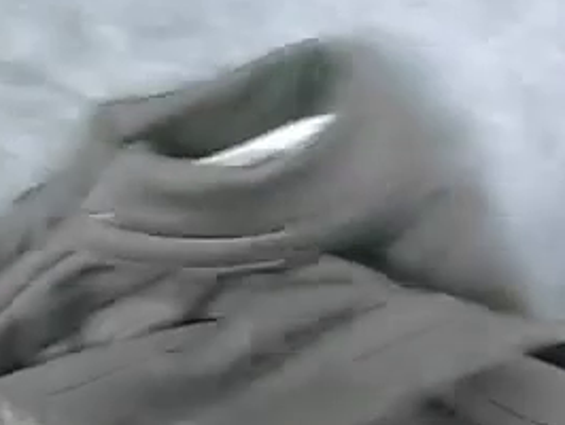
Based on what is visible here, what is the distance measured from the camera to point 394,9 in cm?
20.3

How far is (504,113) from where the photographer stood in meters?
0.21

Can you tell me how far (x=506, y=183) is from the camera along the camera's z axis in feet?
0.71

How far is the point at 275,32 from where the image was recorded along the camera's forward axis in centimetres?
20.0

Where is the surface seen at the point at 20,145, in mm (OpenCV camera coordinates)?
(-54, -14, 197)

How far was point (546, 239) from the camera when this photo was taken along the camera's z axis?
0.22 metres

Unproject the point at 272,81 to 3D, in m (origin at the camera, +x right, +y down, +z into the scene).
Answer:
(-0.002, -0.026, 0.200)

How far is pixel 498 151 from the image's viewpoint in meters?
0.21

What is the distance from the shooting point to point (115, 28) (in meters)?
0.20

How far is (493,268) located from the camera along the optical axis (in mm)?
218

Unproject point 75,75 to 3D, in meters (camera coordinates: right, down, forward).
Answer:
(-0.042, -0.028, 0.196)

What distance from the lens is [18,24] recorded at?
0.19m
